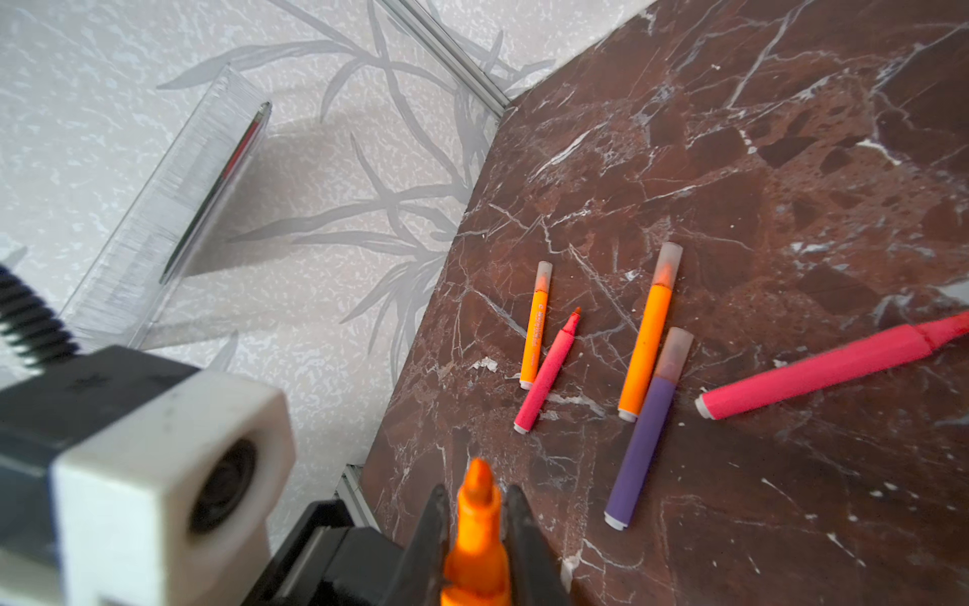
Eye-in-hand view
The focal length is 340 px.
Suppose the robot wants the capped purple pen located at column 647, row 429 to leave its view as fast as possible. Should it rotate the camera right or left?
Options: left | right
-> left
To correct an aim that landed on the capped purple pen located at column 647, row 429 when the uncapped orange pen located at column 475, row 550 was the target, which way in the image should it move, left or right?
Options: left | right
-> left
